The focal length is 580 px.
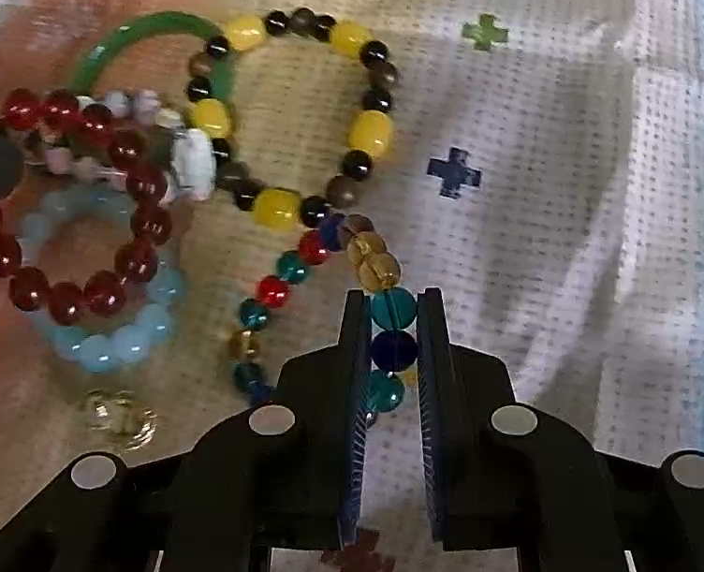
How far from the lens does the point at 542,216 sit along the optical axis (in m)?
0.161

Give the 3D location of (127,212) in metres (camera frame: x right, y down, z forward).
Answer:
(-0.076, -0.023, 0.184)

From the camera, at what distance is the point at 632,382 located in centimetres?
14.4

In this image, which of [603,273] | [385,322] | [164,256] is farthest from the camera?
[164,256]

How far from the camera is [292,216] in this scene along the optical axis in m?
0.171

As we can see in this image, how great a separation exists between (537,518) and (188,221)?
14.7cm

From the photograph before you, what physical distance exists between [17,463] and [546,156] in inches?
7.77

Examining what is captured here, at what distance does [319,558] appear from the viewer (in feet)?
0.474

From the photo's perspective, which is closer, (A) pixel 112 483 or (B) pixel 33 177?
(A) pixel 112 483

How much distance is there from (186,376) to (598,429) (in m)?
0.116

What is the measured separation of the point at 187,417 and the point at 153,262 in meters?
0.046

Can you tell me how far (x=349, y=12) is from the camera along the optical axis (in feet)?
0.644

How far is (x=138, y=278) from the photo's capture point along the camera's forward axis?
0.530 feet

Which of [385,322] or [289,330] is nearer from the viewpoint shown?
[385,322]

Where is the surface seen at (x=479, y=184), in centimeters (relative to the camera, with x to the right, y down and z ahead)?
(3.8, -3.0, 16.8)

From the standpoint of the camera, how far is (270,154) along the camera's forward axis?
0.602ft

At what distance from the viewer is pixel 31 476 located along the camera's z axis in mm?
159

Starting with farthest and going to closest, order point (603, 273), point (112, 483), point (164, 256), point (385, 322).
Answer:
point (164, 256)
point (603, 273)
point (385, 322)
point (112, 483)

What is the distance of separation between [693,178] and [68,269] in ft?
0.685

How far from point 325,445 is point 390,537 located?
0.250 ft

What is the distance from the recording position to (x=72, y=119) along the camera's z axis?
0.160 metres

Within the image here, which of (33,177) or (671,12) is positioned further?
(33,177)

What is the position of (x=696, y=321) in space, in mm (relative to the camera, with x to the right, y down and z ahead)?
(98, 14, 145)
